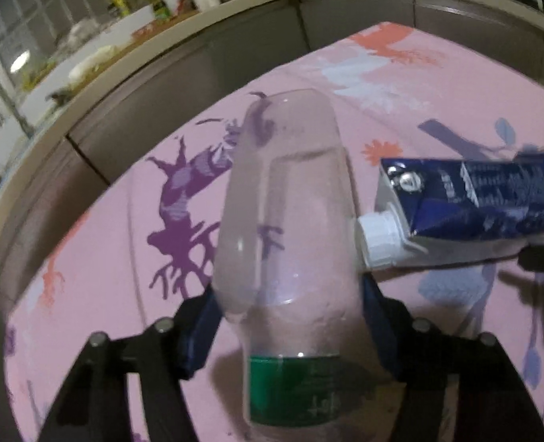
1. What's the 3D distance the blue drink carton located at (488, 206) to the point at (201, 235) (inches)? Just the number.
7.1
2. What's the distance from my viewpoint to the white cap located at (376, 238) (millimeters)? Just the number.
99
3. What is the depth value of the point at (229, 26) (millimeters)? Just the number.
469
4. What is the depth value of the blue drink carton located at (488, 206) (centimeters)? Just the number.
7.6
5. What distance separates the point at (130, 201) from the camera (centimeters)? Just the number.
24.3
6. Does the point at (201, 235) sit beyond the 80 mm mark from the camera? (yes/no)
yes
